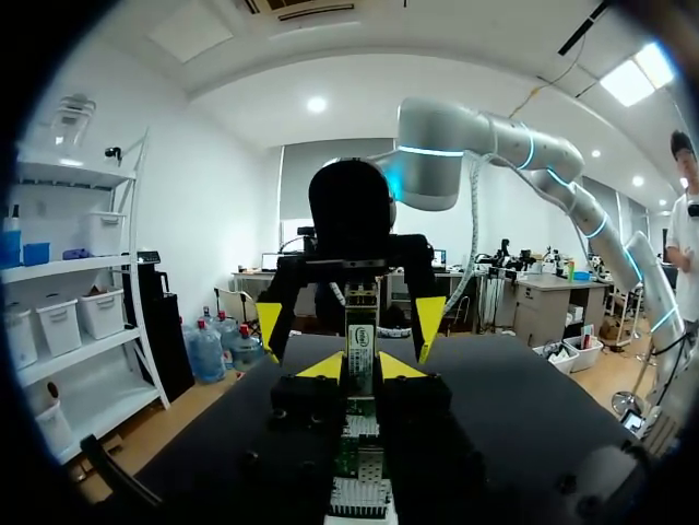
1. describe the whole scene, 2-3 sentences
A black gripper with yellow tips is in the foreground over a dark tabletop, lined up with an Intel-labelled part and some circuit hardware. A silver robot arm with glowing blue rings reaches in from the right, where a person in a white top is standing. White shelves with bins and several large water bottles are on the left, and desks with equipment run along the back.
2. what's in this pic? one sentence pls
A fisheye view of a lab where a black gripper with yellow-tipped fingers is over a dark table with electronic parts, with a silver robot arm to the right.
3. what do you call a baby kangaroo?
A joey
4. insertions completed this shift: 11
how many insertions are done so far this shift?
11 insertions
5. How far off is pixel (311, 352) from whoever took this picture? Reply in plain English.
The distance from the camera to pixel (311, 352) is 0.54 m.
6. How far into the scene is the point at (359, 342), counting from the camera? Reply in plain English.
From the lens, the point at (359, 342) is about 0.10 m away.
